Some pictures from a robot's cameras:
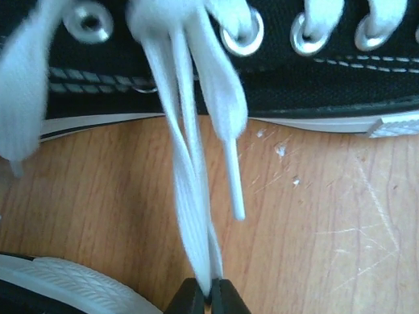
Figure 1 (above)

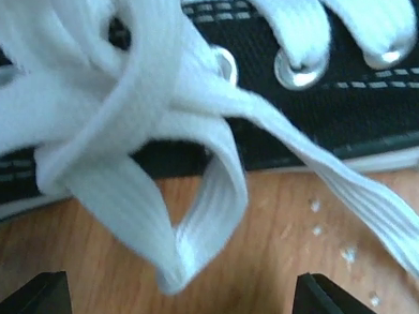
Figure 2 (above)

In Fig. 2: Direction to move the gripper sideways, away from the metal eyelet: left.
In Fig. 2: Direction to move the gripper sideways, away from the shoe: left.
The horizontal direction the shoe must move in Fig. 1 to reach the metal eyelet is left.
